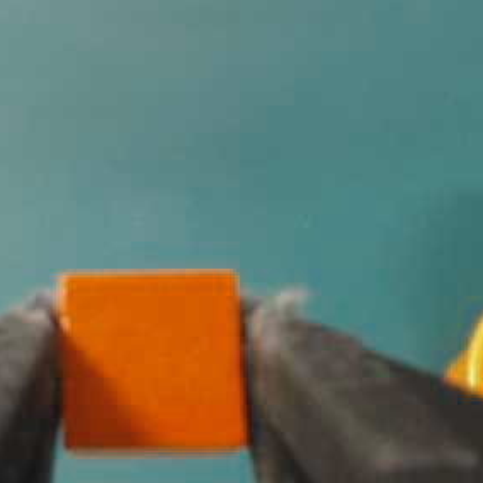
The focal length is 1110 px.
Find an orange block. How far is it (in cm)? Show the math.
Position in the image: (150, 339)
Endpoints: (152, 273), (155, 450)
Size in the image = sqrt((155 - 152)^2 + (450 - 273)^2) = 177 px
Actual size ≈ 2.2 cm
Depth = focal length * actual size / size in the image = 1110 * 2.2 / 177 = 13.8 cm
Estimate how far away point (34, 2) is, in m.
0.353
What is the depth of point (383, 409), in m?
0.095
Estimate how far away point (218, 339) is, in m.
0.135
